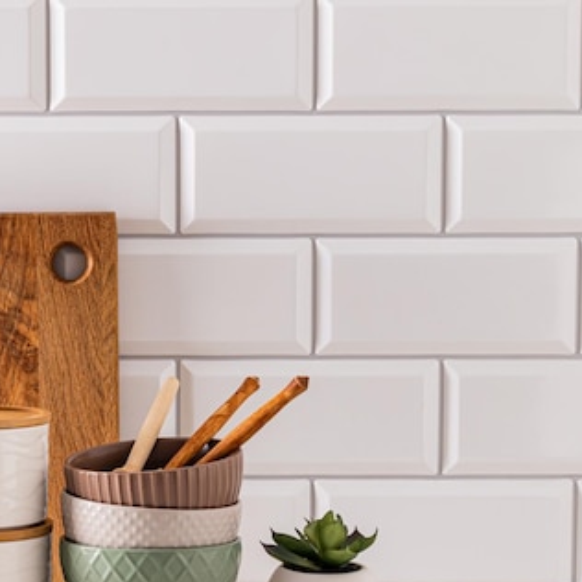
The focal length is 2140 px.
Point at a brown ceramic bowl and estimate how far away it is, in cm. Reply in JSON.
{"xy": [153, 477], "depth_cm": 144.7}
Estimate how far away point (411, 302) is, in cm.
171.7
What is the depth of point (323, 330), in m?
1.718
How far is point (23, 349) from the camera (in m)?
1.680
